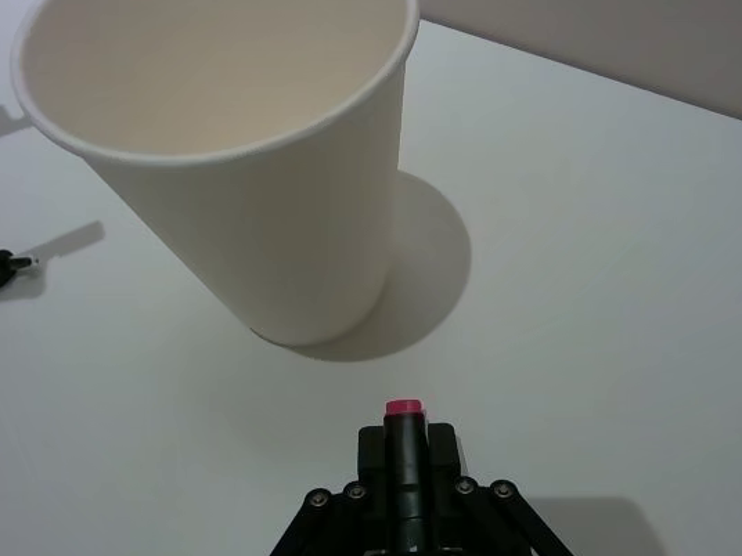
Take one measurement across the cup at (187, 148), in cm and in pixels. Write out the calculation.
Physical size ≈ 7.1 cm
Edge pixels: (65, 148), (397, 148)
Size in pixels = 397 − 65 = 332 px
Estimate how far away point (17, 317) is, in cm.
21.2
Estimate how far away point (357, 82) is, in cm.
15.8
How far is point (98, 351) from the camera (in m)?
0.206
